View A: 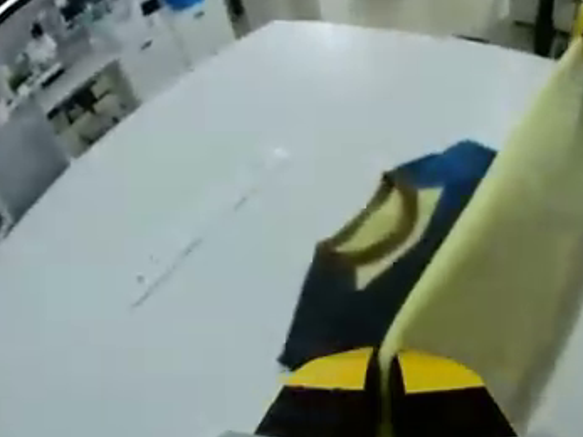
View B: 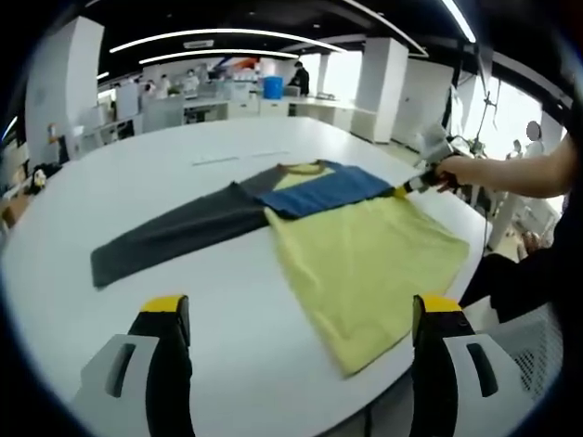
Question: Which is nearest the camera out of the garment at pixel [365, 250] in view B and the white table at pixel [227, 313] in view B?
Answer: the white table

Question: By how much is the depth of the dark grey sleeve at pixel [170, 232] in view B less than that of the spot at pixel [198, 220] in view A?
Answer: 0.217 metres

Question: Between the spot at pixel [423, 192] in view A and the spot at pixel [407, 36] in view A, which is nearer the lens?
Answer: the spot at pixel [423, 192] in view A

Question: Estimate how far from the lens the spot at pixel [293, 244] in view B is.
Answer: 0.273 metres

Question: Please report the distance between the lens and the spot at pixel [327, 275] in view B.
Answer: 0.237 metres

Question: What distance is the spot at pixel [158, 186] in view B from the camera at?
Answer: 0.363 metres

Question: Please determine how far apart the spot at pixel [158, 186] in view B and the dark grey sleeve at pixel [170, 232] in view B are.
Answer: 0.178 metres

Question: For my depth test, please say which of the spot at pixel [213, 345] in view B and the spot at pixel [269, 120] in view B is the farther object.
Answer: the spot at pixel [269, 120] in view B

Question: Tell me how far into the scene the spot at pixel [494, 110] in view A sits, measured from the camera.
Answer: 0.428 metres

